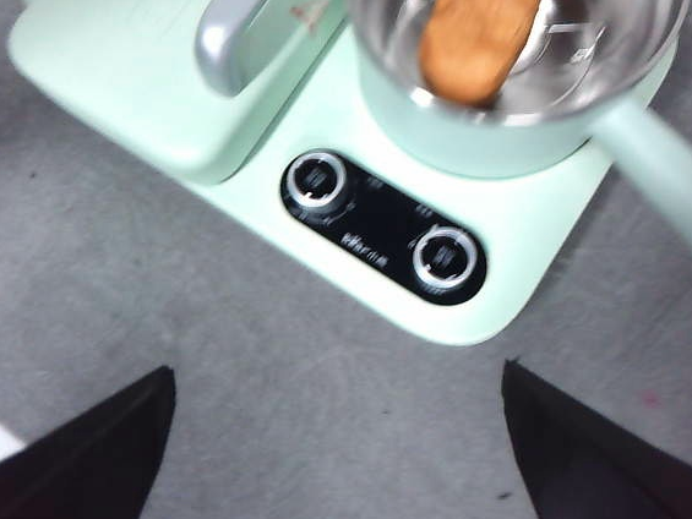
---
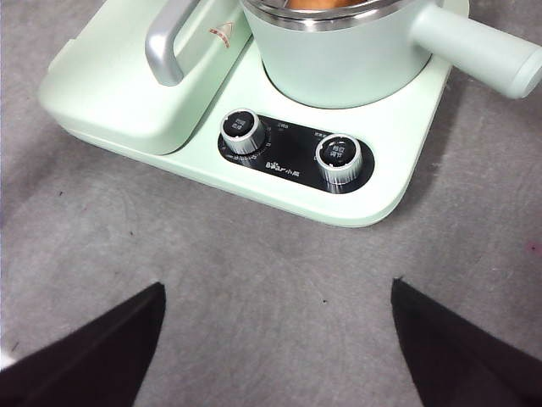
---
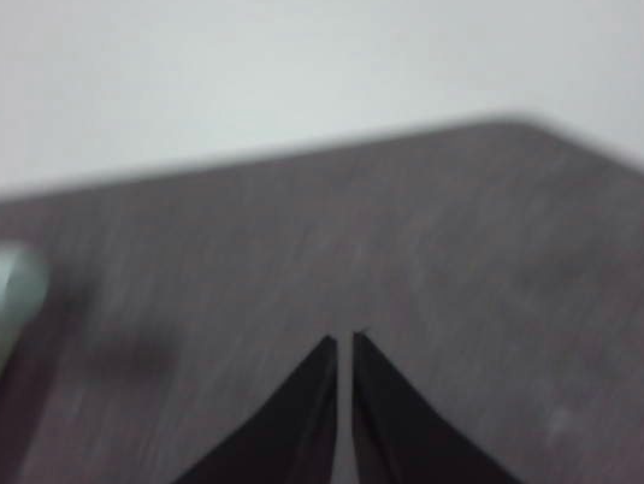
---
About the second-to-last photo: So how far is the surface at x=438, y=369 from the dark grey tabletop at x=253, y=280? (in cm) 24.4 cm
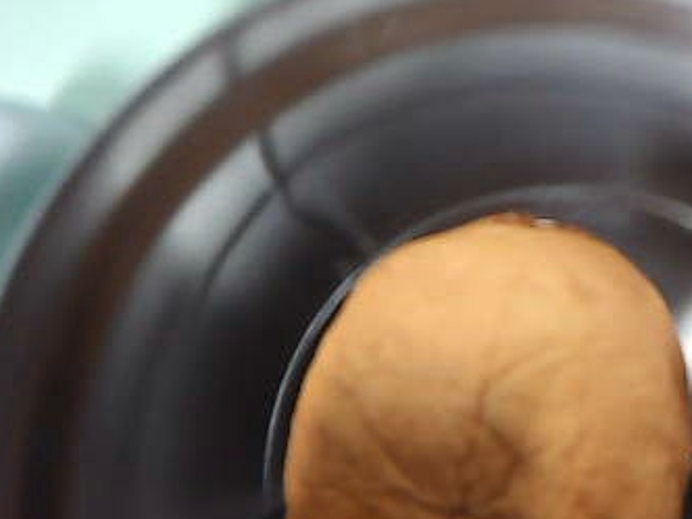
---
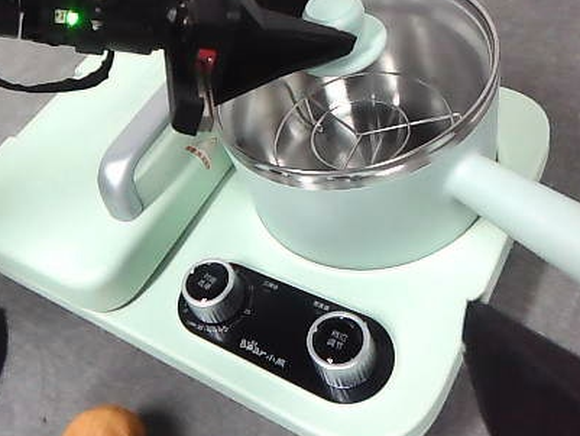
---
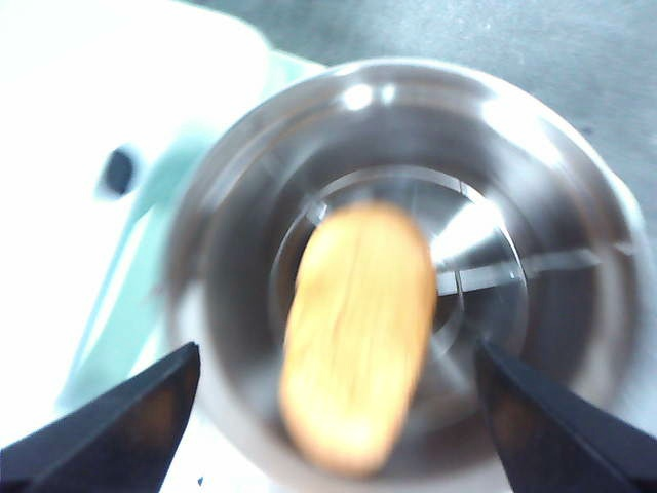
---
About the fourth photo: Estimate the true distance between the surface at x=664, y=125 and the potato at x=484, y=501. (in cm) 6.7 cm
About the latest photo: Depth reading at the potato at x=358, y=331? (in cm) 15.6 cm
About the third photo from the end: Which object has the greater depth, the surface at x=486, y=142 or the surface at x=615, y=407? The surface at x=486, y=142
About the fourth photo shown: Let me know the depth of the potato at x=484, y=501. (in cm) 9.8 cm
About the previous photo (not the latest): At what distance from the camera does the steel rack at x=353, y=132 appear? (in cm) 40.2 cm
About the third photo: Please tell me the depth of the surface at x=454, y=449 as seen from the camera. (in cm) 7.7 cm
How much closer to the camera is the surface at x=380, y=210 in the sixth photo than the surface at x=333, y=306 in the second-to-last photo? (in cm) 19.9 cm
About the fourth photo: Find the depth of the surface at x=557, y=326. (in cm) 10.0 cm
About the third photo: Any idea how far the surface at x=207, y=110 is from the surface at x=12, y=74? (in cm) 22.0 cm
